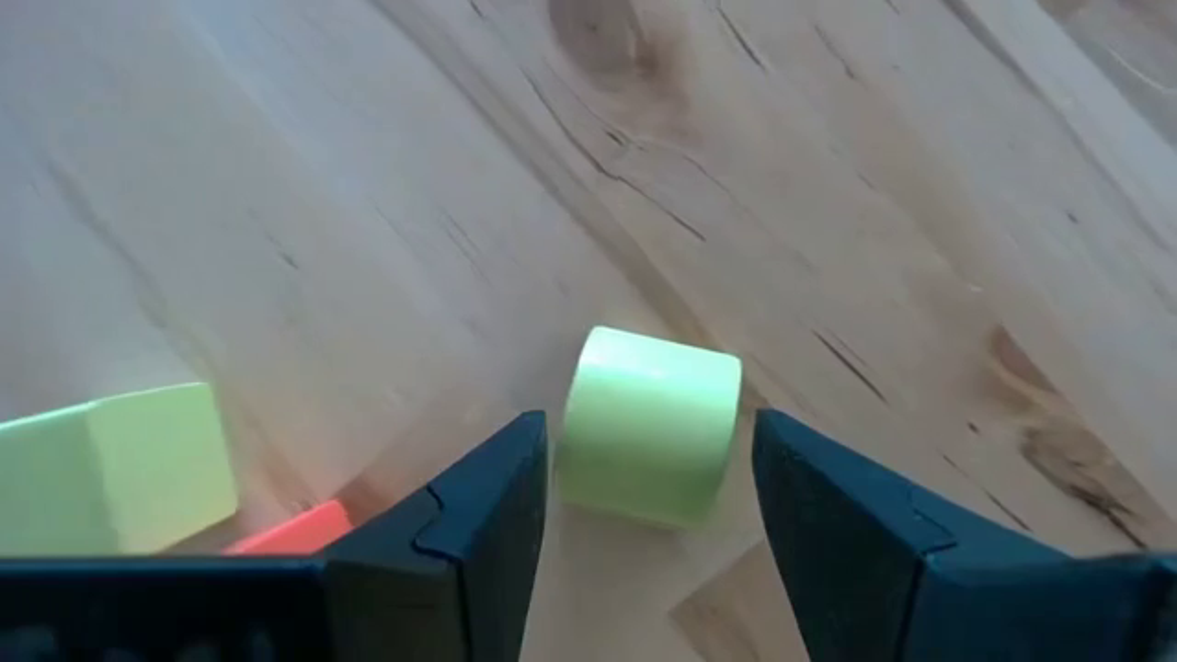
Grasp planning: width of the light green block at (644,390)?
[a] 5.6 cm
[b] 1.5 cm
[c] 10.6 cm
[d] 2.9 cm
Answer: d
